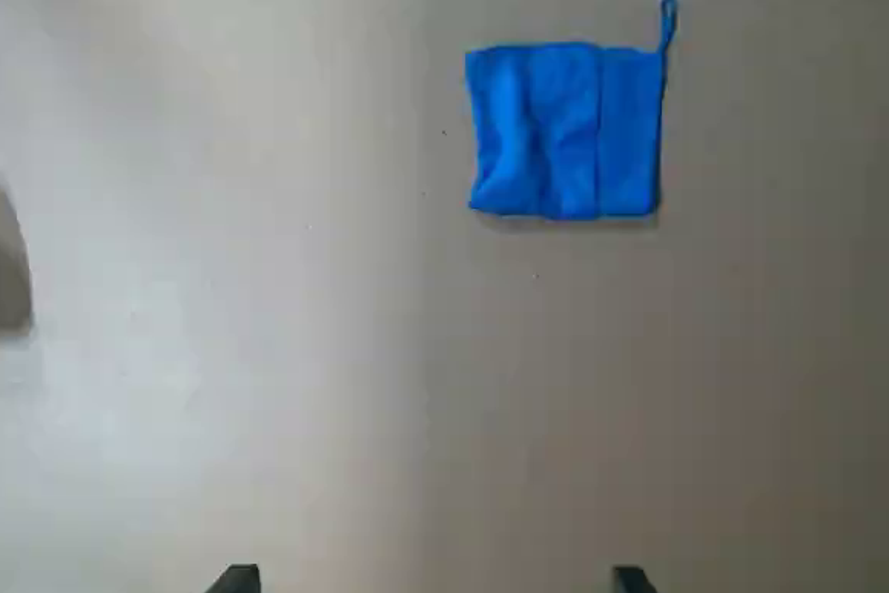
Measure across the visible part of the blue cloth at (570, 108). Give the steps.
Real size ≈ 16.7 cm
Edges: (473, 111), (660, 107)
Size in the image = √((660 - 473)² + (111 - 107)²) = 187 px
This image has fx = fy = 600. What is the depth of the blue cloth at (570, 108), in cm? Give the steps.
Depth = focal length · real size / size in the image = 600 · 16.7 / 187 = 53.6 cm
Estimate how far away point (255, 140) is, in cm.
54.6
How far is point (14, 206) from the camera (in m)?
0.565
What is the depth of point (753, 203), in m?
0.550
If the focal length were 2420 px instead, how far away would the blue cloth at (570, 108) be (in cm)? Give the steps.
Depth = focal length · real size / size in the image = 2420 · 16.7 / 187 = 216.1 cm
